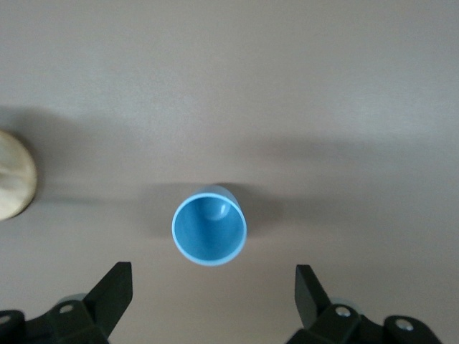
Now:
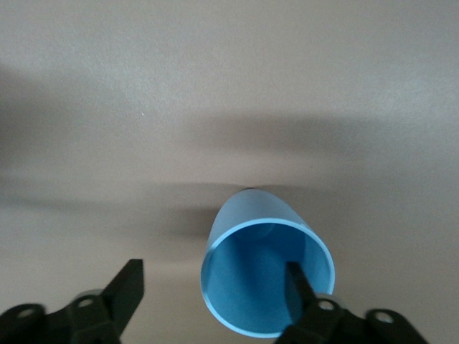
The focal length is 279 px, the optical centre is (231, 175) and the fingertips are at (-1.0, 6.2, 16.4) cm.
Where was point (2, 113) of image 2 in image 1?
[53, 142]
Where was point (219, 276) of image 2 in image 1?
[186, 233]
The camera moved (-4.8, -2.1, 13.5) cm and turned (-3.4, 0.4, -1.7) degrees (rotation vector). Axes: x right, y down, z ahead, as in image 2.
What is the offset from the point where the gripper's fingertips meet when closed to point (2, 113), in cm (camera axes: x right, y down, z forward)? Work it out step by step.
Same point in image 1: (53, 142)
Lens distortion: small
Without the rotation = (53, 142) rotated by (3.4, -0.4, 1.7) degrees = (50, 119)
Parallax in x = 50 − 2 = 48 px
Pixels from centre = 50 − 231 = -181 px
Depth = (focal length × move right − pixels from centre × move ahead) ÷ parallax = (279 × (-4.8) − (-181) × 13.5) ÷ 48 = (-1339.2 − (-2443.5)) ÷ 48 = 1104.3 ÷ 48 = 23.0 cm
Right of the camera ≈ -19.1 cm
Down from the camera ≈ -5.1 cm
Offset = (right, down, depth) − fingertips = (-19.1, -5.1, 23.0) − (-1.0, 6.2, 16.4) = (-18.1, -11.3, 6.6) cm
Would the fingertips close on that exact spot? no
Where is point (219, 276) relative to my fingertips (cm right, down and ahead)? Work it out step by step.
Same point in image 1: (186, 233)
Lens distortion: small
Without the rotation = (186, 233) rotated by (3.4, -0.4, 1.7) degrees = (183, 215)
Parallax in y = 215 − 276 = -61 px
Pixels from centre = 215 − 175 = 40 px
Depth = (focal length × move down − pixels from centre × move ahead) ÷ parallax = (279 × (-2.1) − 40 × 13.5) ÷ (-61) = (-585.9 − 540) ÷ (-61) = -1125.9 ÷ (-61) = 18.5 cm
Right of the camera = (x − centre x) × depth ÷ focal length = (219 − 231) × 18.5 ÷ 279 = -0.8 cm
Down from the camera = (y − centre y) × depth ÷ focal length = (276 − 175) × 18.5 ÷ 279 = 6.7 cm
Offset = (right, down, depth) − fingertips = (-0.8, 6.7, 18.5) − (-1.0, 6.2, 16.4) = (0.2, 0.5, 2.1) cm
Would the fingertips close on that exact spot? no
